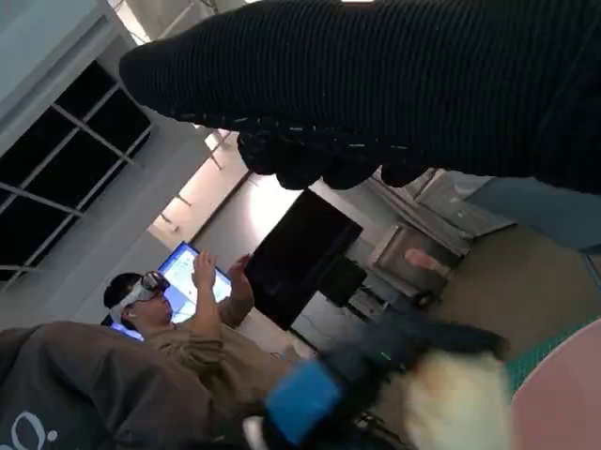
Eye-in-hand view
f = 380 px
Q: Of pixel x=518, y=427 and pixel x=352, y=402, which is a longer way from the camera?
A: pixel x=518, y=427
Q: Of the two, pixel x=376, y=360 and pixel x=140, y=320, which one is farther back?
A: pixel x=140, y=320
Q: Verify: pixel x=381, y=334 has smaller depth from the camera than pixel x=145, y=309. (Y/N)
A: Y.
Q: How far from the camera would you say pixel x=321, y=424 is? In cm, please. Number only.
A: 19.2
